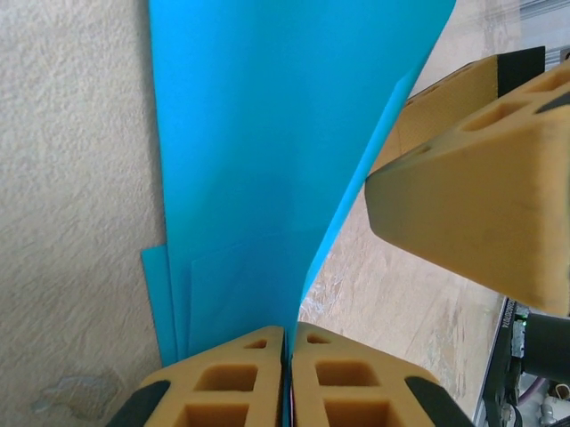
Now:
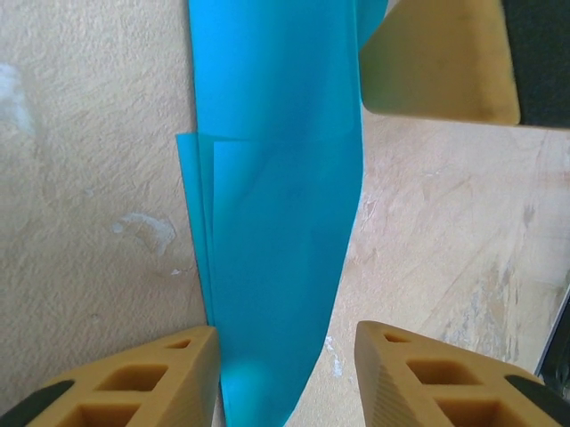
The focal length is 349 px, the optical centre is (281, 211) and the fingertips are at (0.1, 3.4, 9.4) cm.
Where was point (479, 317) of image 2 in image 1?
[434, 365]
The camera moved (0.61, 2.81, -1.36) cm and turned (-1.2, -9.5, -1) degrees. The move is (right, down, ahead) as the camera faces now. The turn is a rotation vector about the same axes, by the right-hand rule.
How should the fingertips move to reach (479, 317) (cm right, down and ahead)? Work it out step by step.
In image 1: (434, 365)
Lens distortion: small
With the camera's turn undone = (434, 365) rotated by (1.2, 9.5, 1) degrees = (504, 374)
Shift in y = 374 − 317 = 57 px
Pixels from centre = 374 − 211 = 163 px
Depth = (focal length × move down − pixels from centre × move ahead) / shift = (349 × 2.81 − 163 × (-1.36)) / 57 = (980.69 − (-221.68)) / 57 = 1202.37 / 57 = 21.1 cm
Right of the camera ≈ 12.2 cm
Down from the camera ≈ 6.5 cm
From the fingertips = (right, down, depth) − fingertips = (12.2, 6.5, 21.1) − (0.1, 3.4, 9.4) = (12.1, 3.1, 11.7) cm
Between the fingers? no
